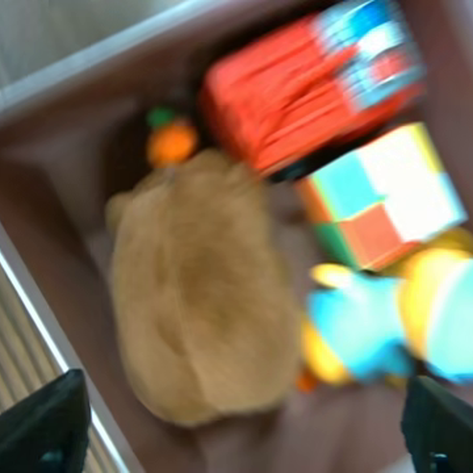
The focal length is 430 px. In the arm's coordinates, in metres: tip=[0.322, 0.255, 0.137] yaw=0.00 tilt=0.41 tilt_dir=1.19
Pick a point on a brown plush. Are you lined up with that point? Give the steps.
Brown plush: pixel (208, 310)
Where the gripper would land: (226, 319)
Gap right in the image: about -0.007 m
Gap up in the image: about 0.004 m
Image right, in the arm's axes = (cos(yaw), sin(yaw)) = (cos(0.00), sin(0.00)) = (1.000, 0.000)
Image up, in the arm's axes = (-sin(yaw), cos(yaw)) = (0.000, 1.000)
Move = gap right * image right + gap up * image up = -0.007 * (1.000, 0.000) + 0.004 * (0.000, 1.000) = (-0.007, 0.004) m
Target = tip + move = (0.322, 0.255) + (-0.007, 0.004) = (0.315, 0.259) m
Length of the move = sqrt((-0.007)^2 + 0.004^2) = 0.008 m
Lined up (within 0.02 m)? 0.008 < 0.02, so yes
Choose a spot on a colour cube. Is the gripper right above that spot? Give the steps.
Colour cube: pixel (380, 196)
Where the gripper would land: (226, 319)
Gap right in the image: about 0.074 m
Gap up in the image: about 0.049 m
Image right, in the arm's axes = (cos(yaw), sin(yaw)) = (cos(0.00), sin(0.00)) = (1.000, 0.000)
Image up, in the arm's axes = (-sin(yaw), cos(yaw)) = (0.000, 1.000)
Move = gap right * image right + gap up * image up = 0.074 * (1.000, 0.000) + 0.049 * (0.000, 1.000) = (0.074, 0.049) m
Target = tip + move = (0.322, 0.255) + (0.074, 0.049) = (0.396, 0.304) m
Length of the move = sqrt(0.074^2 + 0.049^2) = 0.089 m
Lined up (within 0.02 m)? 0.089 >= 0.02, so no
